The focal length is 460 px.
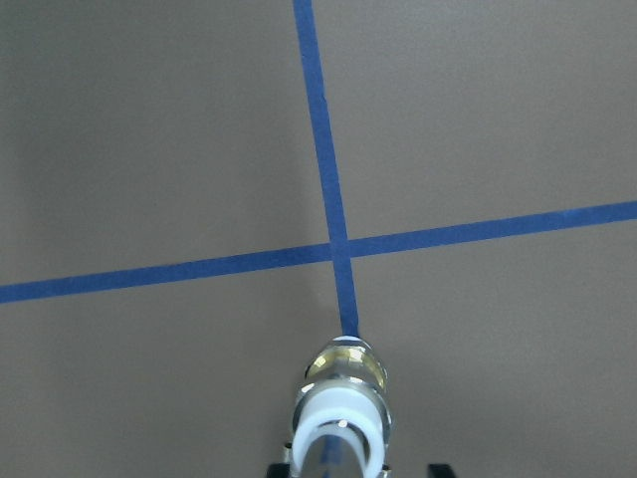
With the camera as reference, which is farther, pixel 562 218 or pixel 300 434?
pixel 562 218

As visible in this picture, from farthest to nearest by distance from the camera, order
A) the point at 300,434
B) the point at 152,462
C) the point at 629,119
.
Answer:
the point at 152,462 → the point at 629,119 → the point at 300,434

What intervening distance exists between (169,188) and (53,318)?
0.10m

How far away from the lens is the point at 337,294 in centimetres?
25.5

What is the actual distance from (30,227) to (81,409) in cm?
10.8

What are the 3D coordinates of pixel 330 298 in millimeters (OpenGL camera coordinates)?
(7, -34, -256)

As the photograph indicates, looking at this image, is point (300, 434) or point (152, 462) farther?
point (152, 462)

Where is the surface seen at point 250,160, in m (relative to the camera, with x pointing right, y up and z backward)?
(-0.037, 0.042, -0.251)

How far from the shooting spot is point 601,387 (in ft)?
0.84

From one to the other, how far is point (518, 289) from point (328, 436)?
0.14 meters

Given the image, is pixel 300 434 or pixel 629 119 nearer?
pixel 300 434

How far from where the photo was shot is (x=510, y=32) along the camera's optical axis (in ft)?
0.80

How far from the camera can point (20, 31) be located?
0.816 feet

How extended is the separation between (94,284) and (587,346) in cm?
27.8

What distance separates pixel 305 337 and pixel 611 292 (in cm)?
17.1

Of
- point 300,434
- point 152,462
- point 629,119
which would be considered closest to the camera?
point 300,434

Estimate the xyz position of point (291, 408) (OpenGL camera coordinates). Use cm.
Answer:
(-1.6, -9.8, -26.2)

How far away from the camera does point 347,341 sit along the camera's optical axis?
0.25m

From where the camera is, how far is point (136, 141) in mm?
252

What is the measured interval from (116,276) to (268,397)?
0.11m

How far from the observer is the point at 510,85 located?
245 millimetres

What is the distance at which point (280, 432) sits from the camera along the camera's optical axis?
0.26 meters

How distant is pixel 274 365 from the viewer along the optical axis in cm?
26.0
